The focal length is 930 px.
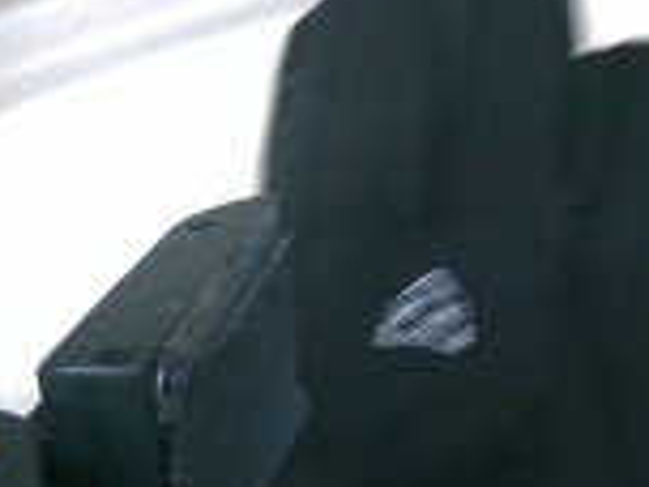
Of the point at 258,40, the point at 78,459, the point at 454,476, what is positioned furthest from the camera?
the point at 258,40

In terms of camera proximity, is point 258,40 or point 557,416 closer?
point 557,416

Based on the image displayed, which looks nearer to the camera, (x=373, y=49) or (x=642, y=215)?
(x=642, y=215)

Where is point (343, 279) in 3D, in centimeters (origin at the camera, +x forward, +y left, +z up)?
(20.5, -0.5, -0.8)

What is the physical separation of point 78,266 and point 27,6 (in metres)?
0.068

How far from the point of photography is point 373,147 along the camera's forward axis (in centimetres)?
21.3

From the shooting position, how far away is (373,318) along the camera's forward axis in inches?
7.92

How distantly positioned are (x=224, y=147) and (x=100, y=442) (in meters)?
0.151

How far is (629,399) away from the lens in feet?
0.610

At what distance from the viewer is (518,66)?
0.216 m

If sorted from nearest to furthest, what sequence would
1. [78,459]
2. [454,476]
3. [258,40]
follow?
[78,459] → [454,476] → [258,40]

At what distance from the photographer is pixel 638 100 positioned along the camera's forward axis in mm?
211

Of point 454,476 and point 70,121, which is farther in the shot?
point 70,121

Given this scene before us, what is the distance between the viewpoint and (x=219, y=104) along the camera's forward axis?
22.7 centimetres

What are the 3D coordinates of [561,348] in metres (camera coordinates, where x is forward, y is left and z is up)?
(0.193, -0.051, -0.022)

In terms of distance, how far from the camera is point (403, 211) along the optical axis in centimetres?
20.8

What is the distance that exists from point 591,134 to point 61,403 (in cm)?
16.0

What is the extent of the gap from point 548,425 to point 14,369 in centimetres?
11.2

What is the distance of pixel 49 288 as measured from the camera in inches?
8.47

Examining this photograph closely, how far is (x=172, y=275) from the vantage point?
3.47 inches

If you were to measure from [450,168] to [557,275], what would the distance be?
0.034 metres

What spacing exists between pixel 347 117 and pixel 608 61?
0.210 ft

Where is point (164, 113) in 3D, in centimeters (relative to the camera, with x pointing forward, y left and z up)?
(22.8, 3.5, 3.0)
